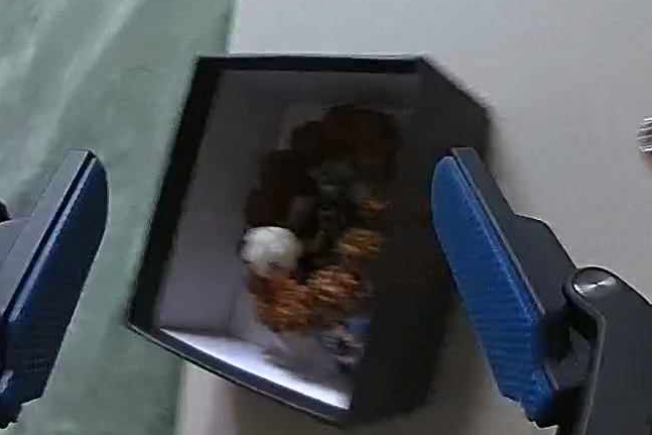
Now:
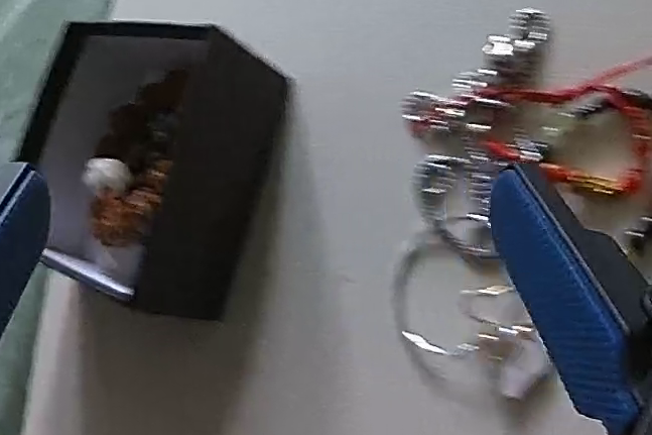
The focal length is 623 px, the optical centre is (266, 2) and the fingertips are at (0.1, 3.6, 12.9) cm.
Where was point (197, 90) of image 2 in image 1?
[408, 138]
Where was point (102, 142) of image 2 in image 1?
[251, 198]
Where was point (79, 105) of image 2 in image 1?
[219, 154]
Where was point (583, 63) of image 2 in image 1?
out of view
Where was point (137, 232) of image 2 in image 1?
[324, 321]
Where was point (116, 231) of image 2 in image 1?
[296, 321]
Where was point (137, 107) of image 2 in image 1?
[293, 153]
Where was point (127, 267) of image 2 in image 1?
[304, 353]
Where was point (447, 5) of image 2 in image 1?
out of view
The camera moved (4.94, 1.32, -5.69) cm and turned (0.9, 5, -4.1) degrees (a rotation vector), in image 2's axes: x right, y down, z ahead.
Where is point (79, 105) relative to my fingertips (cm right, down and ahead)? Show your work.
In image 1: (219, 154)
Lens distortion: too large to triangulate
Depth by eye ≈ 30.2 cm
Right of the camera ≈ -9.5 cm
Down from the camera ≈ 5.2 cm
Offset = (right, down, depth) − fingertips = (-9.5, 5.2, 30.2) − (0.1, 3.6, 12.9) = (-9.6, 1.6, 17.3) cm
If I closed now, would that point be between the fingertips? no
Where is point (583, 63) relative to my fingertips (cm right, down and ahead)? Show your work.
In image 1: out of view, so can't triangulate
Depth by eye ≈ 20.6 cm
Right of the camera ≈ 11.6 cm
Down from the camera ≈ 2.2 cm
Offset = (right, down, depth) − fingertips = (11.6, 2.2, 20.6) − (0.1, 3.6, 12.9) = (11.5, -1.4, 7.7) cm
If I closed now, would that point be between the fingertips? no
